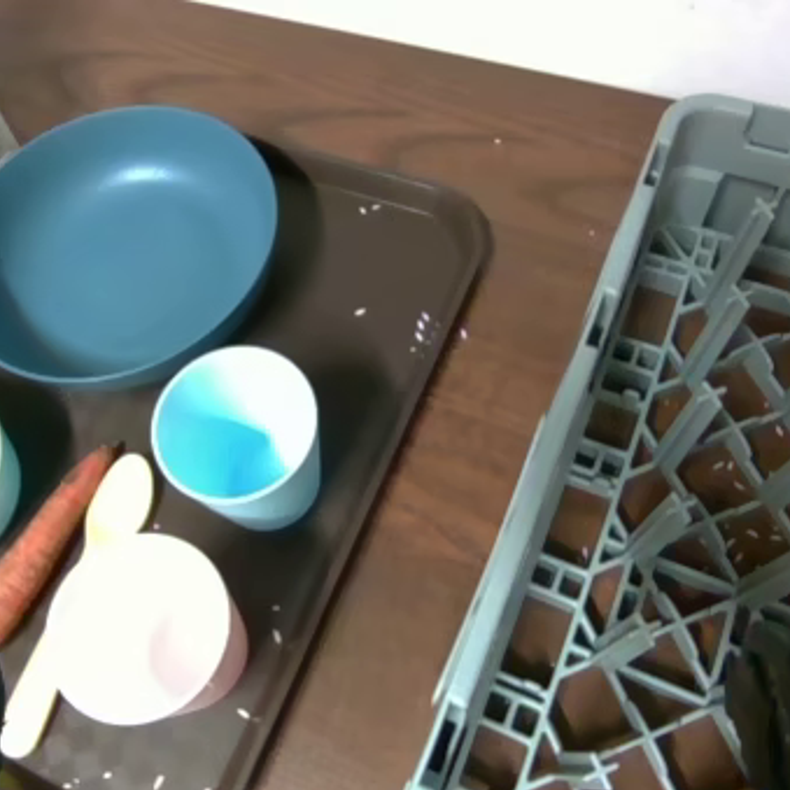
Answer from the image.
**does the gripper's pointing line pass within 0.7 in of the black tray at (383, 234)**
nope

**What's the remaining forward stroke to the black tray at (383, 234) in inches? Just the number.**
16.3

